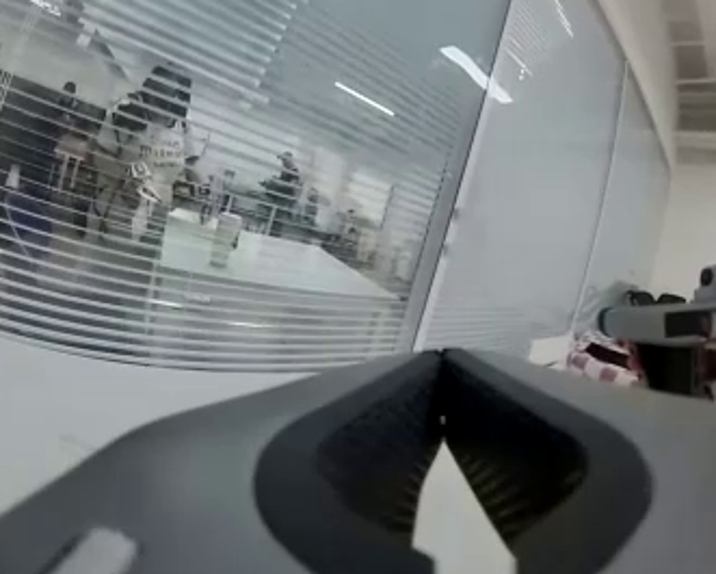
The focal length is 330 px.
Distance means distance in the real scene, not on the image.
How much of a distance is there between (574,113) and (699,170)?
2.206 meters

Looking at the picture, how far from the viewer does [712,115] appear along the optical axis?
56.05 inches

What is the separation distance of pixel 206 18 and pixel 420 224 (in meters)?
0.587

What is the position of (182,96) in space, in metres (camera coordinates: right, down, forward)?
(-0.280, -0.268, 0.424)

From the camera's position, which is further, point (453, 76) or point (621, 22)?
point (621, 22)

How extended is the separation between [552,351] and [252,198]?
106.7 centimetres

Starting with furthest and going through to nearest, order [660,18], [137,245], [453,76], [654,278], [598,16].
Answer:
1. [654,278]
2. [660,18]
3. [598,16]
4. [453,76]
5. [137,245]

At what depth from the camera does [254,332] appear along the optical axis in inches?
24.54

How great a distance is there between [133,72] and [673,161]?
3.373m

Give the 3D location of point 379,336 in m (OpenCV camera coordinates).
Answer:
(0.049, 0.117, 0.781)

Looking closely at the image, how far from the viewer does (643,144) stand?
1.352 meters

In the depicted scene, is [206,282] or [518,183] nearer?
[206,282]

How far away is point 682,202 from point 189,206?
10.770 feet

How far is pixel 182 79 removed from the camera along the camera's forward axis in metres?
0.412

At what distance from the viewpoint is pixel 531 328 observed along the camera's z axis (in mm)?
1149

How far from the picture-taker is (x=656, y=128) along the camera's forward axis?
4.606ft

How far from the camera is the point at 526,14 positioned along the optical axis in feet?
2.089

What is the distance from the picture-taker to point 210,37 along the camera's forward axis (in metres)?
0.401

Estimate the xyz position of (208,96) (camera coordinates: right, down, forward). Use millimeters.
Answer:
(-246, -278, 442)

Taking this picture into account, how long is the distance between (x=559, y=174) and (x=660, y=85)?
5.149ft

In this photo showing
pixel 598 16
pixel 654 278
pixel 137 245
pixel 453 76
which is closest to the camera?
pixel 137 245

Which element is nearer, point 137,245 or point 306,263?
point 137,245

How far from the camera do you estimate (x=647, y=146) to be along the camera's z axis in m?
1.414
